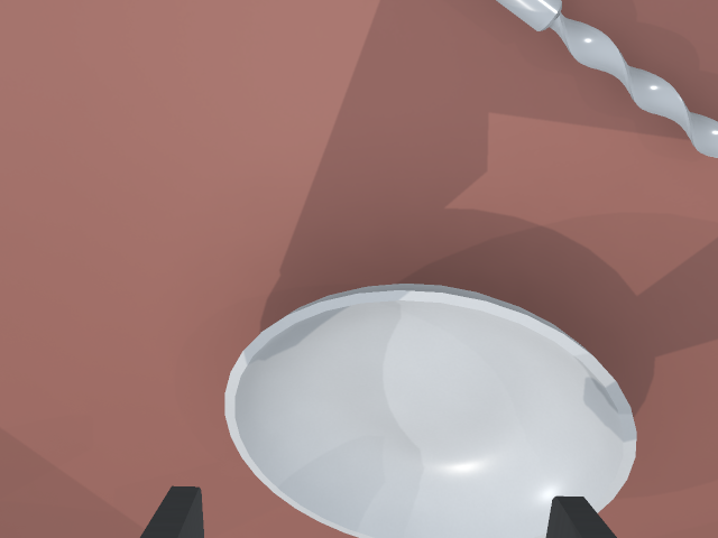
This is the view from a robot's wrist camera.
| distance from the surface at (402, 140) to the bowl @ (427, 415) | 9.3 centimeters |
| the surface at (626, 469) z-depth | 16.5 centimeters |
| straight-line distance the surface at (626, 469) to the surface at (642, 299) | 4.5 centimeters |
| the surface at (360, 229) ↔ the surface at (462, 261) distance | 2.8 centimeters |
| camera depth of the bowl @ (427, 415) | 19.6 centimeters |
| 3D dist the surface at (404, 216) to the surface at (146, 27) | 7.6 centimeters |
